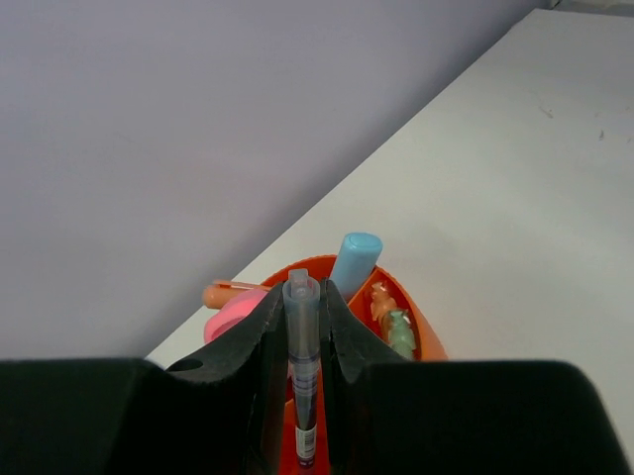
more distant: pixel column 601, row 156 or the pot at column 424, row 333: Pixel column 601, row 156.
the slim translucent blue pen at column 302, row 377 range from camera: 14.0 cm.
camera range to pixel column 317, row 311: 12.5 cm.
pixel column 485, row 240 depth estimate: 31.4 cm.
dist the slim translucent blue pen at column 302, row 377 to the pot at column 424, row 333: 8.8 cm.
